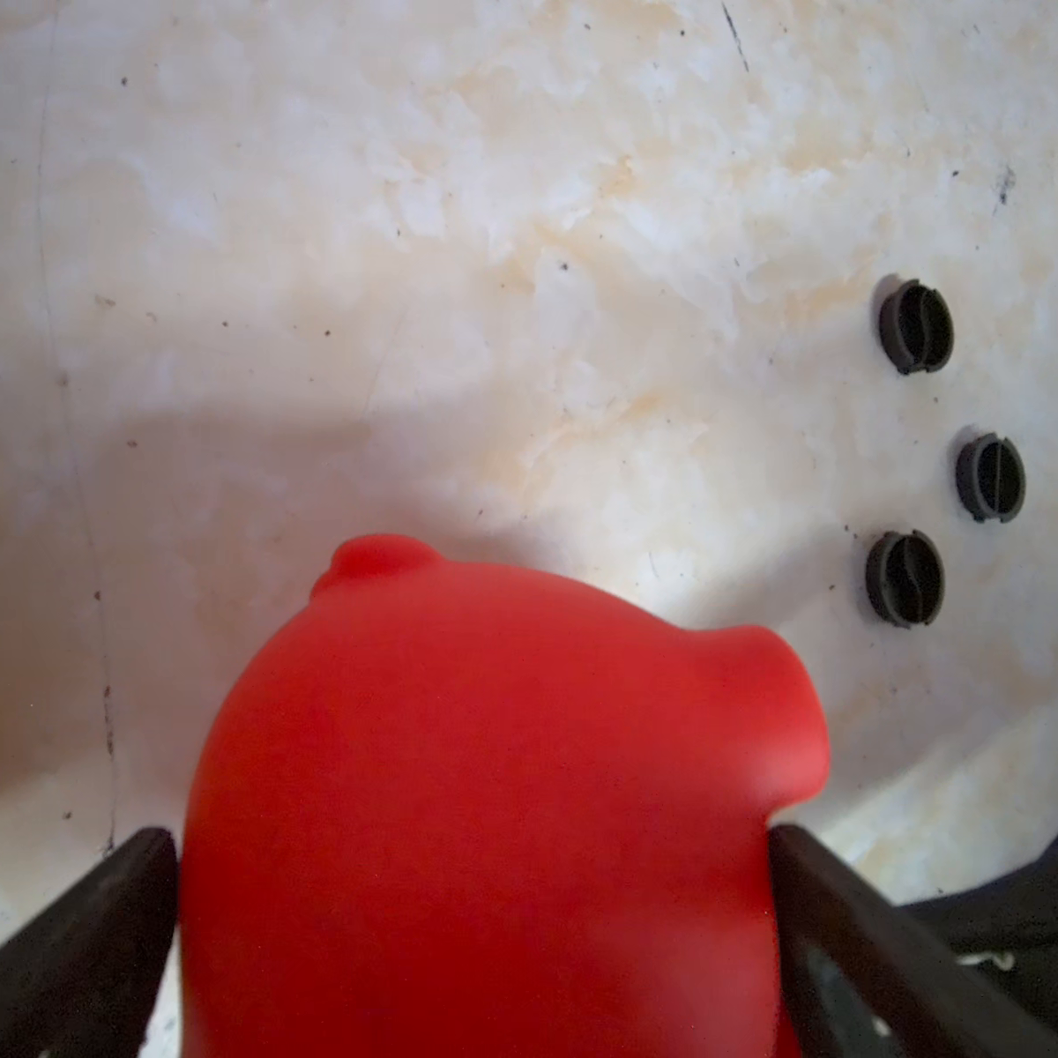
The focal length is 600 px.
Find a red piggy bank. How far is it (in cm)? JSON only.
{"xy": [498, 769], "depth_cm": 7.5}
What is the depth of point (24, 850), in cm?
13.3
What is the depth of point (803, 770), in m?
0.087
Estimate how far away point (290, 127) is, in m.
0.164
